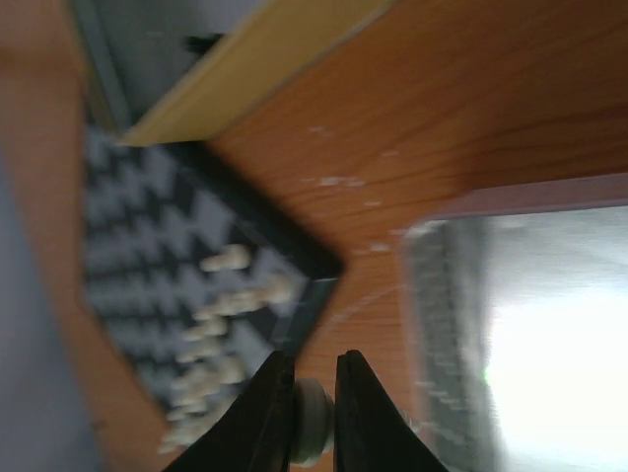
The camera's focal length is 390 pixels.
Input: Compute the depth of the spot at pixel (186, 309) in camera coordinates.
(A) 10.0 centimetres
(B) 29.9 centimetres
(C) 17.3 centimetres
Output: B
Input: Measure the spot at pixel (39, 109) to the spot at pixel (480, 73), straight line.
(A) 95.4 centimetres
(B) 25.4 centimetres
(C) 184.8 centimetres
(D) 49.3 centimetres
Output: D
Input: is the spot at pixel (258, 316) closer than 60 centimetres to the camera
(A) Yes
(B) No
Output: A
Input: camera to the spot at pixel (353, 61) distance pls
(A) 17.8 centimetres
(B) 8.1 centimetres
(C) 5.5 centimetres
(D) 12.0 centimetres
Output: A
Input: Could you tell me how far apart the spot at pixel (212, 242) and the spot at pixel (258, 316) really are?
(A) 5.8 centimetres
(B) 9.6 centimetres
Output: A
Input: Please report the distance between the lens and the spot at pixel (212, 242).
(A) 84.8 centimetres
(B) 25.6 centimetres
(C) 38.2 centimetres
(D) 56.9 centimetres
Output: B
